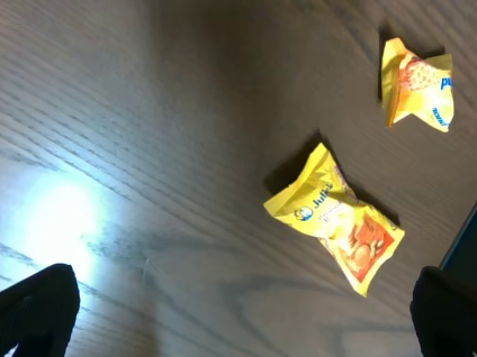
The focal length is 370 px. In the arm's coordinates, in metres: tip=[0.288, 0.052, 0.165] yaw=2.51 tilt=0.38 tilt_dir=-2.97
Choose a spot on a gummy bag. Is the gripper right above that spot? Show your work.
Gummy bag: pixel (315, 206)
Spot straight below the gripper: (174, 158)
Error right in the picture ≈ 0.100 m
Error up in the picture ≈ -0.035 m
Picture right, in the arm's axes = (cos(yaw), sin(yaw)) = (cos(2.51), sin(2.51)) = (-0.807, 0.590)
Picture up, in the arm's axes = (-sin(yaw), cos(yaw)) = (-0.590, -0.807)
Move = error right × picture right + error up × picture up = 0.100 × (-0.807, 0.590) + (-0.035) × (-0.590, -0.807) = (-0.060, 0.087) m
New position = tip + move = (0.288, 0.052) + (-0.060, 0.087) = (0.228, 0.139) m
Distance to move = √((-0.060)² + 0.087²) = 0.106 m
Lined up (within 0.02 m)? 0.106 ≥ 0.02, so no
